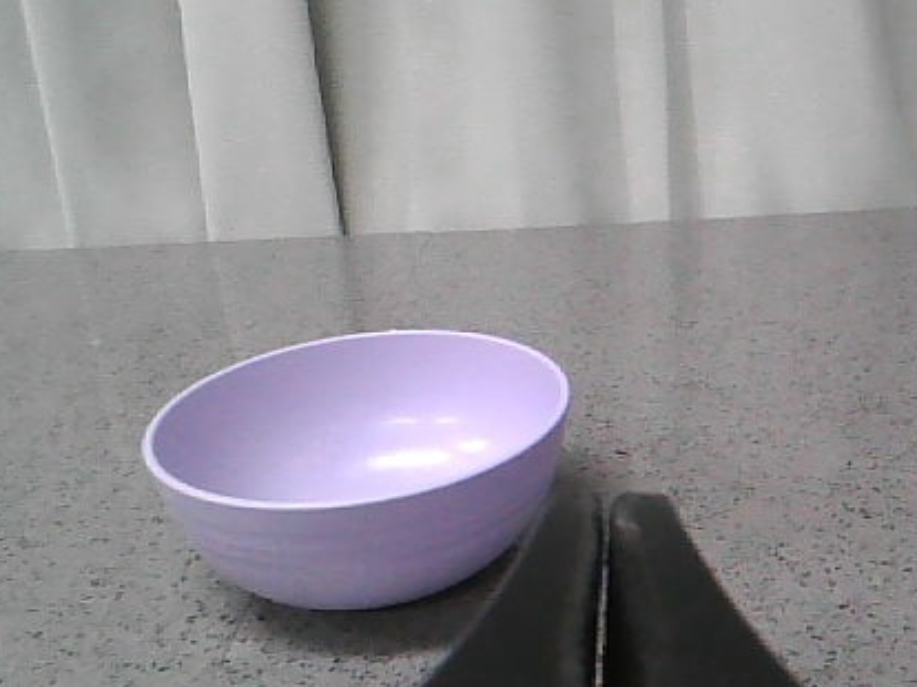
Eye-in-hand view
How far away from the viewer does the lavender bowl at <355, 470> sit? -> Roughly 15.8 inches.
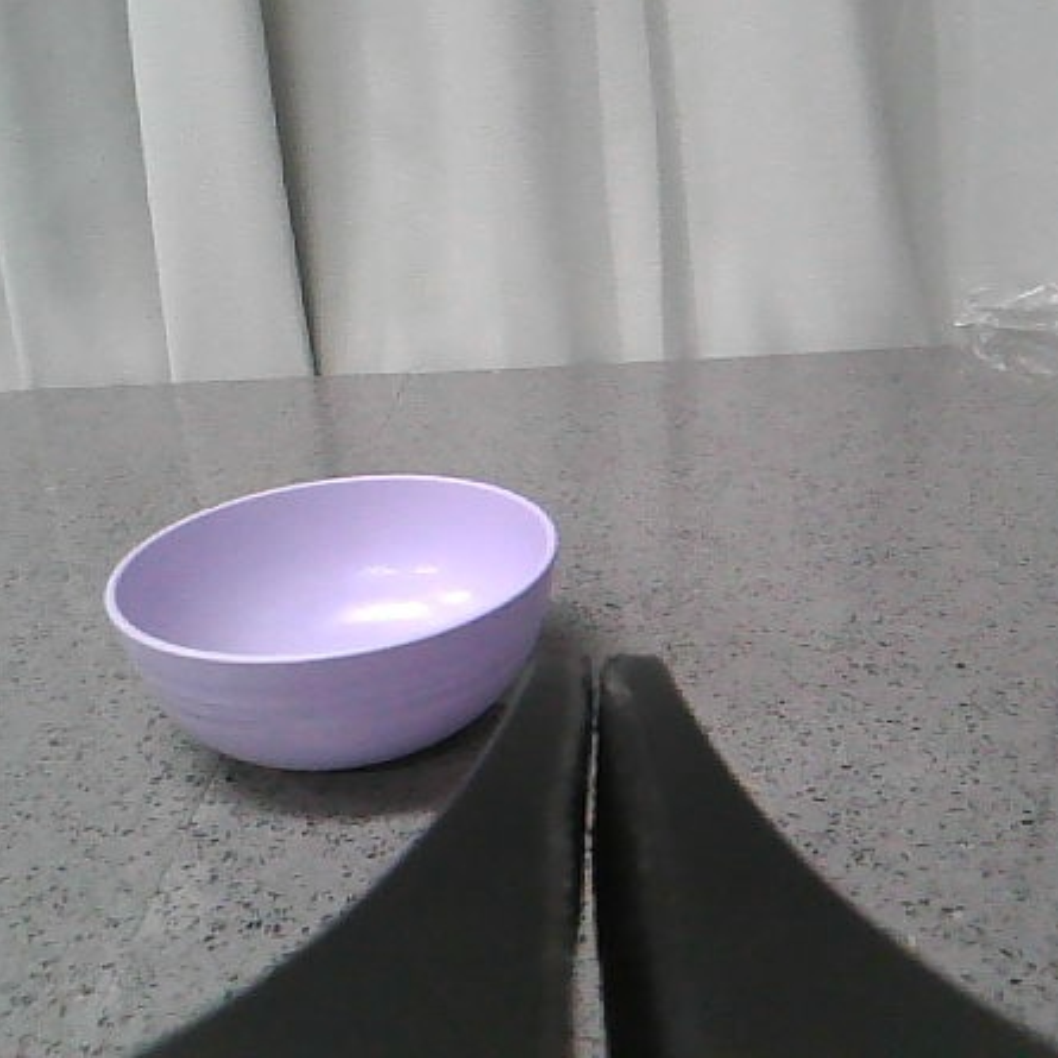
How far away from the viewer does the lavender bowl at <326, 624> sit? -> Roughly 16.0 inches.
